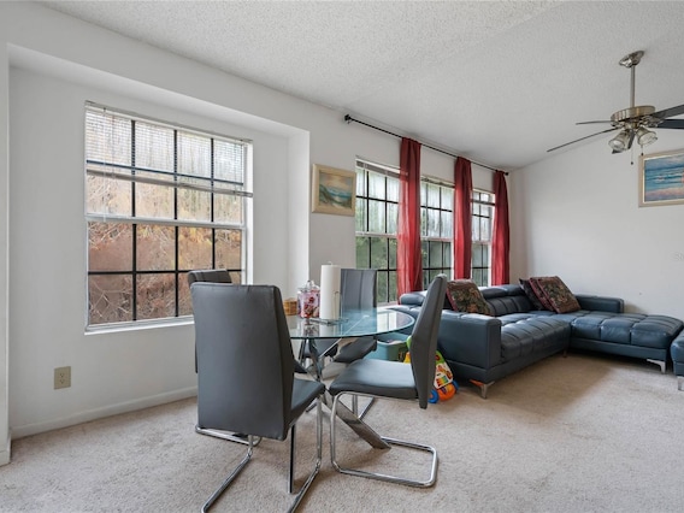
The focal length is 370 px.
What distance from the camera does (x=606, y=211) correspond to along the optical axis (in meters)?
4.97

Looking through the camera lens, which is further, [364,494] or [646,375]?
[646,375]

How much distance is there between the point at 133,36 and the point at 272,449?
2.59 meters

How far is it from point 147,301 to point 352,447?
173cm

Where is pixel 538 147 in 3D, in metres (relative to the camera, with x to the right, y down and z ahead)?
(2.57, -1.43, 4.94)

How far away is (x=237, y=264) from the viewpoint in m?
3.14

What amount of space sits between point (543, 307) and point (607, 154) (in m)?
2.22

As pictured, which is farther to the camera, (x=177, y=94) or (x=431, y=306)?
(x=177, y=94)

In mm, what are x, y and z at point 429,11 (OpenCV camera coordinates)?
(513, -1448, 2208)

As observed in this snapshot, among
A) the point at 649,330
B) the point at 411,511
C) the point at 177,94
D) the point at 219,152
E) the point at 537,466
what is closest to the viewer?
the point at 411,511

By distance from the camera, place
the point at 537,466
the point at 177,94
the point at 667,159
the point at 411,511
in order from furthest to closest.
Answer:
the point at 667,159, the point at 177,94, the point at 537,466, the point at 411,511

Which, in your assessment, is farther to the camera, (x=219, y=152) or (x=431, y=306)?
(x=219, y=152)

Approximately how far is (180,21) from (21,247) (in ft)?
5.29

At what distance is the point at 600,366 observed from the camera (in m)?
3.76

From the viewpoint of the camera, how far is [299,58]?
8.48ft

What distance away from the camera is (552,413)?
8.49 ft

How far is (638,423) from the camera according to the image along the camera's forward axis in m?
2.46

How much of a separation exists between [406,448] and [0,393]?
213 cm

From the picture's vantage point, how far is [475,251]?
5451 millimetres

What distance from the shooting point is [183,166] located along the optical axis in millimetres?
2785

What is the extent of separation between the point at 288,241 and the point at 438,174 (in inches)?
90.3

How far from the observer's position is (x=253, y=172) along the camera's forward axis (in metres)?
3.14

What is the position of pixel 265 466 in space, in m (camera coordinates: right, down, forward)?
(-0.39, 1.06, 1.86)
